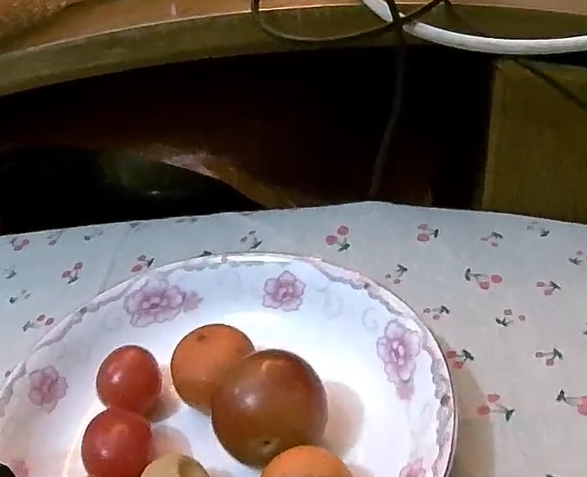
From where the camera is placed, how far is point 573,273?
0.294 metres

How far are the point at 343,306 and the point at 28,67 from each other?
0.711 feet

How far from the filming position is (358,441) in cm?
21.9

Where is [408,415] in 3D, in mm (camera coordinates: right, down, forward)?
(41, 63, 214)

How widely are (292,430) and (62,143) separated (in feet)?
1.017

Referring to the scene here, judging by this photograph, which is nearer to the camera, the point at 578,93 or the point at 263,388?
the point at 263,388

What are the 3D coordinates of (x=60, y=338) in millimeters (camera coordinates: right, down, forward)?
(-103, 41, 260)

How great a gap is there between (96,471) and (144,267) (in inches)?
6.20

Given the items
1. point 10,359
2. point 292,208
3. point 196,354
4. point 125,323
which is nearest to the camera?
point 196,354

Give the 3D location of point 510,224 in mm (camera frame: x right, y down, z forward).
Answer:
(117, -11, 329)

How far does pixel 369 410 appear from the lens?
22.8 centimetres

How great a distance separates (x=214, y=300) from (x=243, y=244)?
0.217 feet

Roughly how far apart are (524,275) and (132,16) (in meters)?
0.253

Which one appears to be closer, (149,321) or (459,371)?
(459,371)

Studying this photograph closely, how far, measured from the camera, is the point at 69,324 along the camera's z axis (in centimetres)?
26.4

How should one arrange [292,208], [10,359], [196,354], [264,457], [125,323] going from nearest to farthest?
[264,457], [196,354], [125,323], [10,359], [292,208]

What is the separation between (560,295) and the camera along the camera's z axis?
0.929 feet

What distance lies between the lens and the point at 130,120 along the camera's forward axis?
0.420 metres

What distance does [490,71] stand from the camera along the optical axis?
0.312m

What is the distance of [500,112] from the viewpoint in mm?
317

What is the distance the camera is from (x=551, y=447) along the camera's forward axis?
0.214 metres

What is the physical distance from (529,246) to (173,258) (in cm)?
19.2
